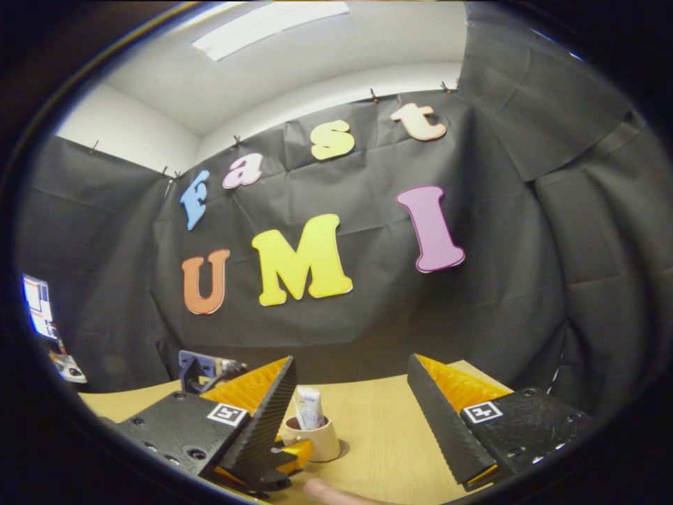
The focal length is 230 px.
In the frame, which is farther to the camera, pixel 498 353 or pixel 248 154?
pixel 248 154

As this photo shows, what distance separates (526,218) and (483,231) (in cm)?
16.4

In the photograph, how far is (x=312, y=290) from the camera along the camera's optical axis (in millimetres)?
727

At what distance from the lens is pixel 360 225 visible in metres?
0.729

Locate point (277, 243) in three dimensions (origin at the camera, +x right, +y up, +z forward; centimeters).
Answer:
(-22.2, 4.1, 82.9)

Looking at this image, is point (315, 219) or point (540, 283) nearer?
point (540, 283)

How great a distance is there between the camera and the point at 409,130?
79.6 cm

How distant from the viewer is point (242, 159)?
1108 millimetres

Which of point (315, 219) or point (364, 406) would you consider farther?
point (315, 219)

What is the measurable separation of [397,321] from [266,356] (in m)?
0.480

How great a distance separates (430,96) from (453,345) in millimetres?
1296

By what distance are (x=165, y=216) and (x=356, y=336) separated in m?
1.415

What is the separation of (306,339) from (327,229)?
0.427 metres

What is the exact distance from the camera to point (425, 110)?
31.46 inches

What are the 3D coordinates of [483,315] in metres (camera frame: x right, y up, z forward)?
(0.425, -0.207, 0.528)

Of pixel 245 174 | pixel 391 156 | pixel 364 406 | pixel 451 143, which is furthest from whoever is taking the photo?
pixel 245 174

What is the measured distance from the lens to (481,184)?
594mm

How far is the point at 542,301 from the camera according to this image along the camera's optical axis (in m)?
0.443

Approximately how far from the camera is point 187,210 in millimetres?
1105

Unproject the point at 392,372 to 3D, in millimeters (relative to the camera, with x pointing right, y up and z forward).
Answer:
(174, -438, 607)

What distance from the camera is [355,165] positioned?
841 mm

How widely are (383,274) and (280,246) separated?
1.319ft

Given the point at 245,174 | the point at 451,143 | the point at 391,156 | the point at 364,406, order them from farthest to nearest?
the point at 245,174 → the point at 391,156 → the point at 451,143 → the point at 364,406
